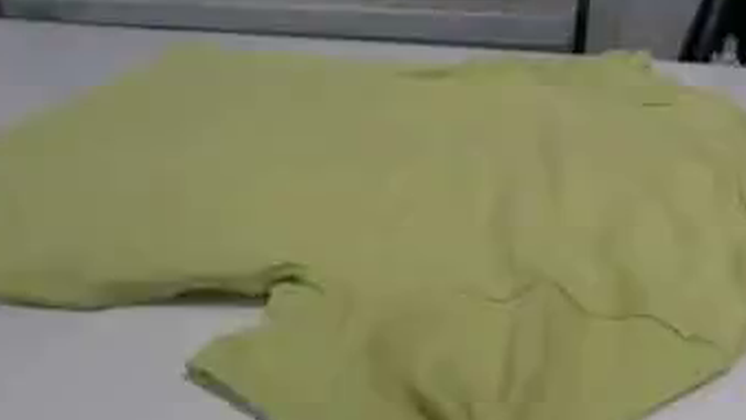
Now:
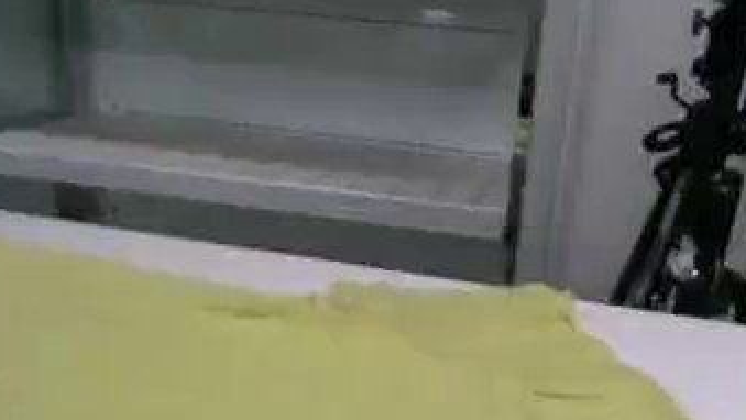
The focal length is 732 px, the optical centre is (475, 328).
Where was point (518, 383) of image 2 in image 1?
[618, 103]
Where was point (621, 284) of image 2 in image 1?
hidden
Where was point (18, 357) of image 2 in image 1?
[292, 105]
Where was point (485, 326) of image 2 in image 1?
[587, 76]
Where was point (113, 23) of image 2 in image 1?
out of view
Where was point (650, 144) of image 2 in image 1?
out of view
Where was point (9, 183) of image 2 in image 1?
hidden
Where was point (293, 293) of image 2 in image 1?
[445, 66]
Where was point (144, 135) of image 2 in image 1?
out of view
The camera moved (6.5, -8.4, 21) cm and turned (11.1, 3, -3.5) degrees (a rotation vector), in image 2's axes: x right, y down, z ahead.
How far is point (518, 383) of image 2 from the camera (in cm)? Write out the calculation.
Same point in image 1: (618, 103)
Lens distortion: small
Without the rotation = (618, 103) rotated by (-11.1, -3, 3.5) degrees = (582, 260)
Shift in y = 260 - 383 = -123 px
Pixels from centre = 260 - 328 = -68 px
Depth = (focal length × move down - pixels from centre × move ahead) / shift = (732 × (-8.4) - (-68) × 21) / (-123) = (-6148.8 - (-1428)) / (-123) = -4720.8 / (-123) = 38.4 cm
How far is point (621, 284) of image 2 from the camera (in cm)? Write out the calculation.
Same point in image 1: hidden, so can't triangulate
Estimated depth ≈ 126.8 cm
